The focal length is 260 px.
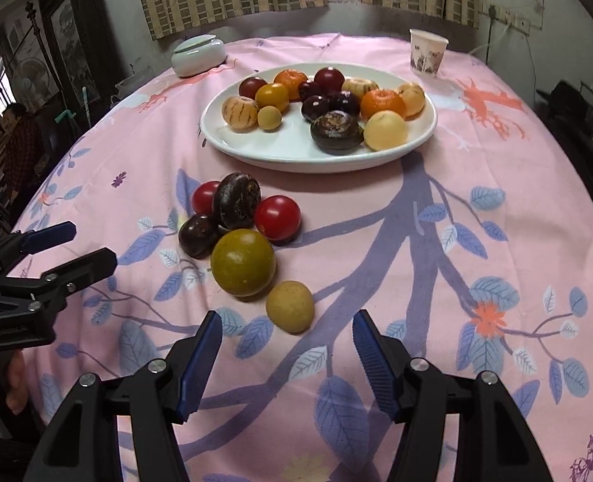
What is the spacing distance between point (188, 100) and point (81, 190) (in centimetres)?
23.1

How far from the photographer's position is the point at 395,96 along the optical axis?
20.6 cm

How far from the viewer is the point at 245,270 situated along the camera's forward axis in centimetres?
13.6

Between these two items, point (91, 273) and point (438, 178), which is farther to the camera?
point (438, 178)

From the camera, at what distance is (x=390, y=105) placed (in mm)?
206

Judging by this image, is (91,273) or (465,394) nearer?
(465,394)

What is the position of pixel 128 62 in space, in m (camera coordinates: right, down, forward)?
(-1.061, -1.167, 1.064)

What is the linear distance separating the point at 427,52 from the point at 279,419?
0.515 metres

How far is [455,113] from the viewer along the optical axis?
0.256 meters

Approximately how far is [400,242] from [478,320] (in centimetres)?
7.7

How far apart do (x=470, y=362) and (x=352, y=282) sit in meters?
0.091

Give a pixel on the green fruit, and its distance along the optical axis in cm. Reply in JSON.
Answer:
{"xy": [243, 263], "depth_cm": 13.6}

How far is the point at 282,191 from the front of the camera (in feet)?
0.675

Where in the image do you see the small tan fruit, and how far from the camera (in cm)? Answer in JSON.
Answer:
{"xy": [289, 306], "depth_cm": 12.8}

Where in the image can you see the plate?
(250,149)

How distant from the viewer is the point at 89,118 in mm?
1138

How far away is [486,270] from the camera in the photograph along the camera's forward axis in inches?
5.62

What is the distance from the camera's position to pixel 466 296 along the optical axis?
0.136 metres

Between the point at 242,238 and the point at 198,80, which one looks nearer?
the point at 242,238

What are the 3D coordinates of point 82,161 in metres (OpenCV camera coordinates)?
(-0.369, -0.142, 0.311)
